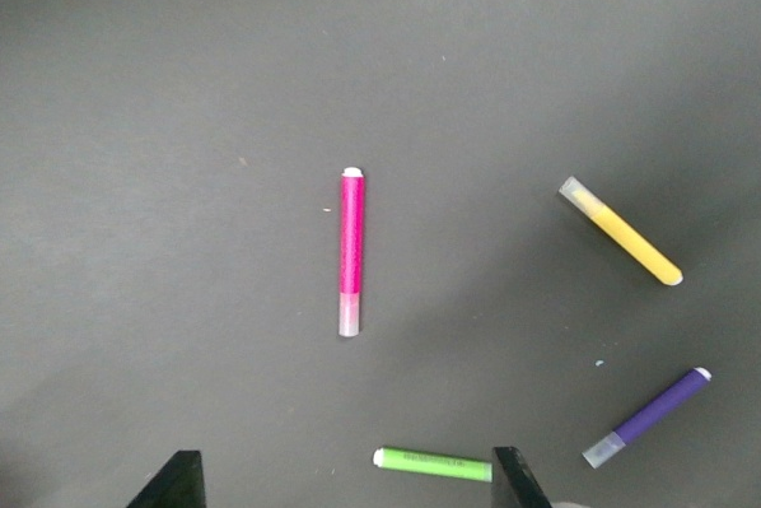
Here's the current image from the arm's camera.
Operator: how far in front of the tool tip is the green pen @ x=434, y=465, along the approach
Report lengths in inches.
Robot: 10.2 inches
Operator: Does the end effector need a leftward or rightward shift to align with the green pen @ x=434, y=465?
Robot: right
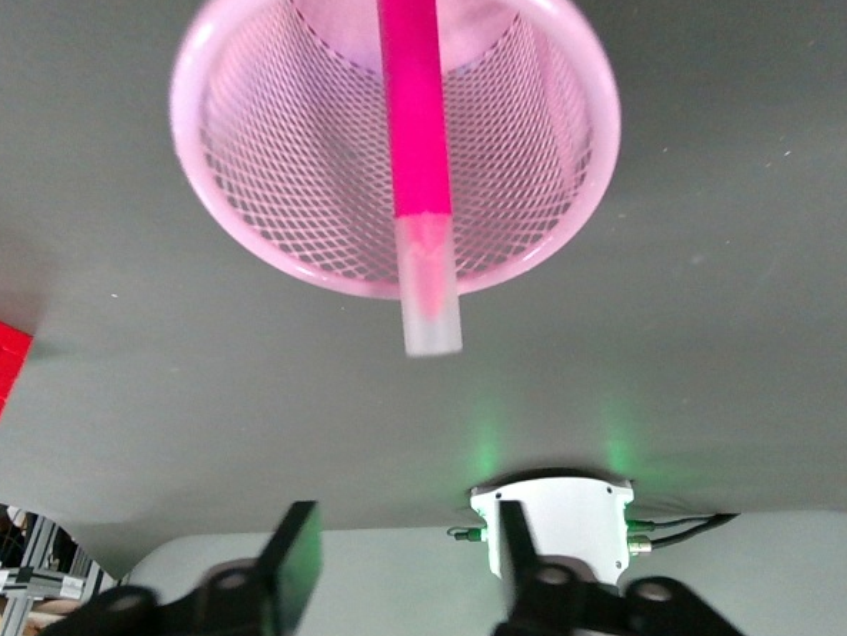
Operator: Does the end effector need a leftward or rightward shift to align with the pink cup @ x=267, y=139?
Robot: left
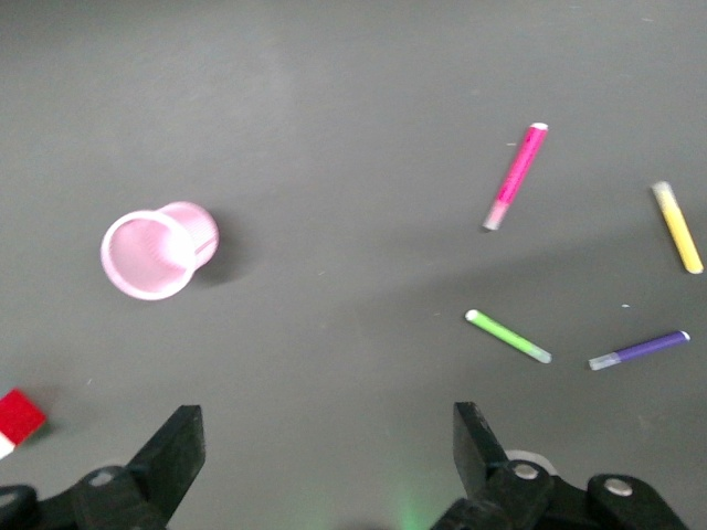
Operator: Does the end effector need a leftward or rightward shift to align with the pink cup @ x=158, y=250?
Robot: left
